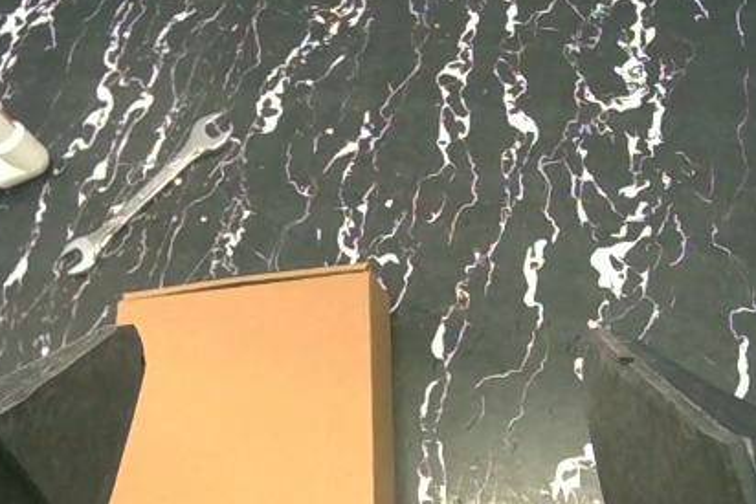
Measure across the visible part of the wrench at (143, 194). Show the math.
True span: about 17.8 cm
Endpoints: (60, 271), (217, 127)
Span in the image = sqrt((217 - 60)^2 + (271 - 127)^2) = 213 px
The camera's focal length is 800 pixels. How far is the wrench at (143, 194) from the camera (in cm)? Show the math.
Depth = focal length * true span / span in the image = 800 * 17.8 / 213 = 66.9 cm
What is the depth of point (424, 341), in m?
0.563
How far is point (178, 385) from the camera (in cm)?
52.0
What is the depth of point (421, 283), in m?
0.584
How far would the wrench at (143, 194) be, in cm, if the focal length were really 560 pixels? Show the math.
Depth = focal length * true span / span in the image = 560 * 17.8 / 213 = 46.8 cm
